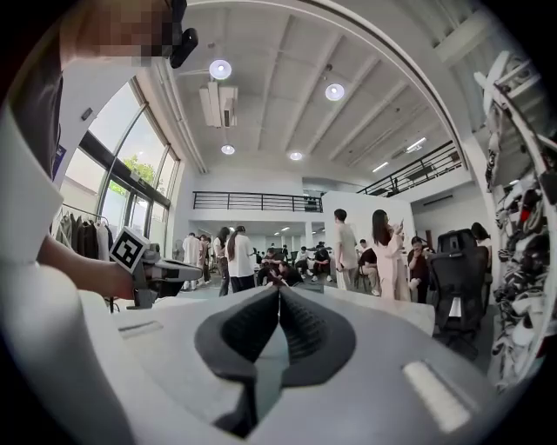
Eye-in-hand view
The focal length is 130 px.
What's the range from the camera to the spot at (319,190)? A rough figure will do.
It's about 7.7 meters away.

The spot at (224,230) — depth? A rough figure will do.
3.0 meters or so.

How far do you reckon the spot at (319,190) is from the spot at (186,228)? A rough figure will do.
My estimate is 7.4 meters.

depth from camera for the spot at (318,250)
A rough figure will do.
The spot at (318,250) sits about 4.7 meters away.

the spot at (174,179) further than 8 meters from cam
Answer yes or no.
no

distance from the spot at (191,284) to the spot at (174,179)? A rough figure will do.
Close to 4.3 meters.

